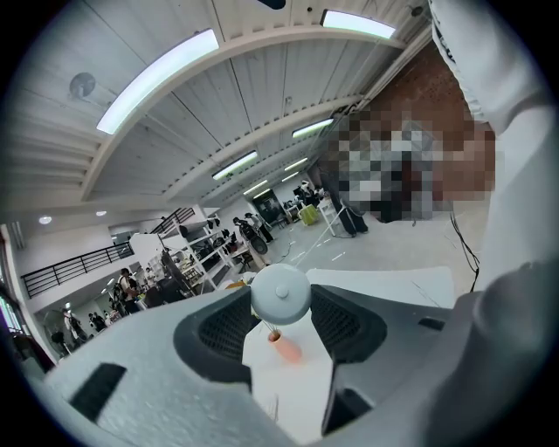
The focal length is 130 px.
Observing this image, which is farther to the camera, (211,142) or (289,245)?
(289,245)

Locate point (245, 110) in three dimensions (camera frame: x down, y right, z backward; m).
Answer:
(-1.902, -0.563, -1.813)

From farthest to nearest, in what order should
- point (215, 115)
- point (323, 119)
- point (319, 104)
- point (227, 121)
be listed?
point (323, 119)
point (319, 104)
point (227, 121)
point (215, 115)

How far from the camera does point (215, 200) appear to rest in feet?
16.281

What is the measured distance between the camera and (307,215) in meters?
4.737

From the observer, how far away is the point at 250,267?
12.097ft

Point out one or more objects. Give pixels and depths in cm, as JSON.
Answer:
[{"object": "tape measure", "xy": [279, 294], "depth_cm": 8.7}]

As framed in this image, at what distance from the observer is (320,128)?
381.2 cm

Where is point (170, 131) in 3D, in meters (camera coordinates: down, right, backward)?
(-1.270, -1.513, -1.309)

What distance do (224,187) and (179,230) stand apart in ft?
8.877

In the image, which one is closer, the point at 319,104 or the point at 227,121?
the point at 227,121

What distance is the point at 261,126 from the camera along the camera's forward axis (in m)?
2.487

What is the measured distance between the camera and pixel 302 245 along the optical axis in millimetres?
3418

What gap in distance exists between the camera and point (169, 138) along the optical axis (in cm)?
143.1

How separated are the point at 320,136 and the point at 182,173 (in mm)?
4610

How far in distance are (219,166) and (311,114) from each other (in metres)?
2.584

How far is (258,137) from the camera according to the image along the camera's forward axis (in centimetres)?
256.9

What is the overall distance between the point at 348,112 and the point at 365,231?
3.399 metres
